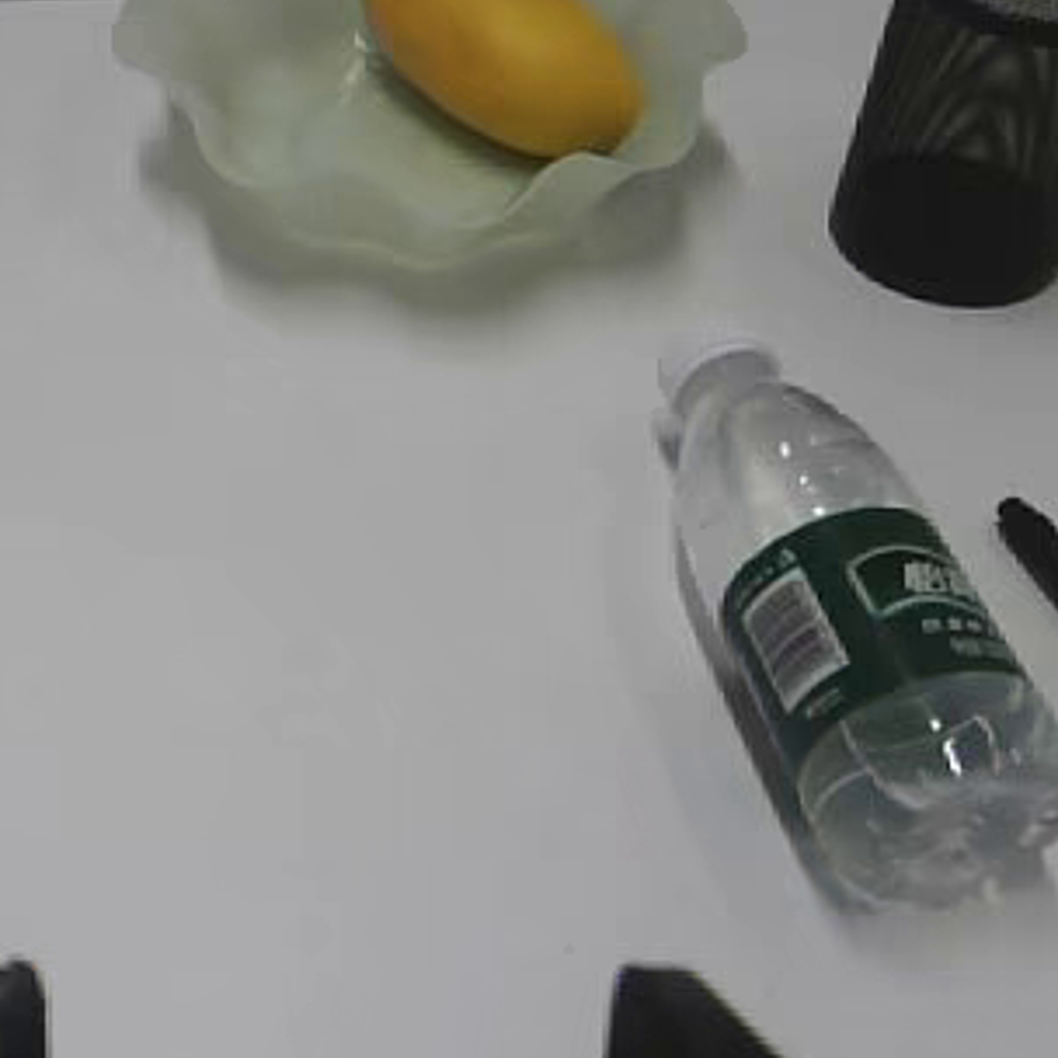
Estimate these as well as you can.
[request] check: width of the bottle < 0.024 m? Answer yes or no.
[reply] no
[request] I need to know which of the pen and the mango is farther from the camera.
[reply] the mango
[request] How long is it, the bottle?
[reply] 0.163 m
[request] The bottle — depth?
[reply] 0.384 m
